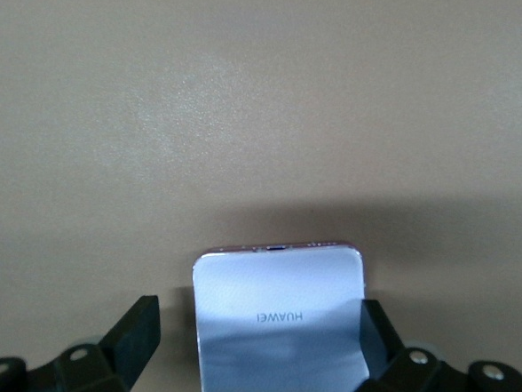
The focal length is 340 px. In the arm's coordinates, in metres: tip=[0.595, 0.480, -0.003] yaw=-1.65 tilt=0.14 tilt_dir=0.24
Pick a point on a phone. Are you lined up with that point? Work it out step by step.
Phone: at (280, 314)
Where the gripper would land: (263, 307)
Offset right in the picture ≈ 0.009 m
Offset up in the picture ≈ 0.004 m
Picture right, in the arm's axes = (cos(yaw), sin(yaw)) = (cos(-1.65), sin(-1.65)) = (-0.079, -0.997)
Picture up, in the arm's axes = (-sin(yaw), cos(yaw)) = (0.997, -0.079)
Move = offset right * picture right + offset up * picture up = 0.009 * (-0.079, -0.997) + 0.004 * (0.997, -0.079) = (0.003, -0.009) m
Target = tip + move = (0.595, 0.480) + (0.003, -0.009) = (0.598, 0.471) m
Length of the move = sqrt(0.003^2 + (-0.009)^2) = 0.009 m
Lined up (within 0.02 m)? 0.009 < 0.02, so yes
